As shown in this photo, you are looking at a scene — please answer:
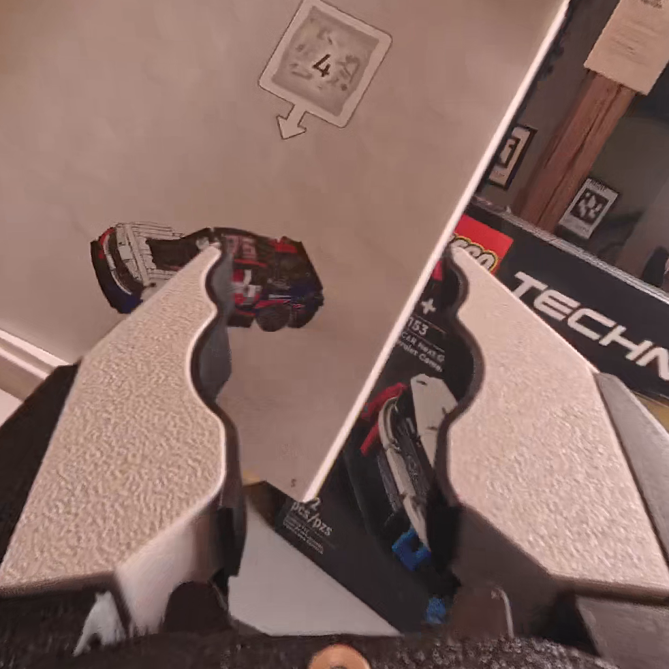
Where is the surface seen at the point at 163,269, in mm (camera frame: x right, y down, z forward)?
(-59, -23, 190)

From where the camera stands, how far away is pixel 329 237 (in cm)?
18.7

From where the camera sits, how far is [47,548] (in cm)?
6.7

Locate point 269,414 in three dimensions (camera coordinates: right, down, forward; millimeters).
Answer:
(-21, 26, 184)

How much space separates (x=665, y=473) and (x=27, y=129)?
0.207 metres

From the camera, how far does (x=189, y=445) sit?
7.9cm

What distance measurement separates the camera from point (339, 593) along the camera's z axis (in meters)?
0.374

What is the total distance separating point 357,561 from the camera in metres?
0.369

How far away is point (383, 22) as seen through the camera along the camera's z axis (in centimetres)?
18.8

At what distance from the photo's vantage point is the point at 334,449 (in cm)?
18.2

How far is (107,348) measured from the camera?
0.097m

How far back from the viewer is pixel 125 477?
7.5 centimetres

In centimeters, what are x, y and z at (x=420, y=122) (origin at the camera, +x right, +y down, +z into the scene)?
(3.0, -7.4, 18.6)
